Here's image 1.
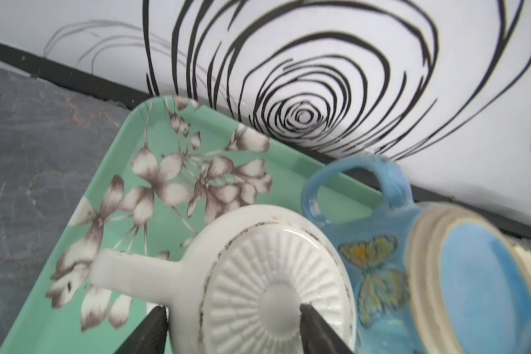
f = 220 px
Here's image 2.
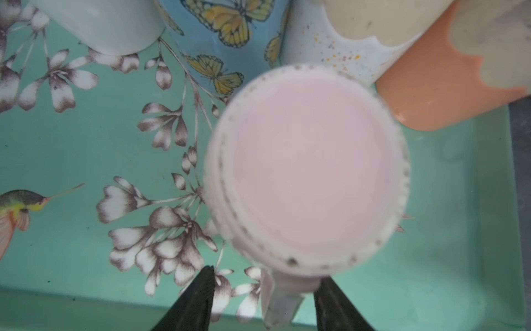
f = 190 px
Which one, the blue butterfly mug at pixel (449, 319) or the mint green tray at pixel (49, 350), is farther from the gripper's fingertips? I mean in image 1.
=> mint green tray
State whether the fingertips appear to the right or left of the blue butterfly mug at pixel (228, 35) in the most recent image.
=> right
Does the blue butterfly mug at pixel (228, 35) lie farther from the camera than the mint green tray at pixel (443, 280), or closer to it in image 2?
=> closer
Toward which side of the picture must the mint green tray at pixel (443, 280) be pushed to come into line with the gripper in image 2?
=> left
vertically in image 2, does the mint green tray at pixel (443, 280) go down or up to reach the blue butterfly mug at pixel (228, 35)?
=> up
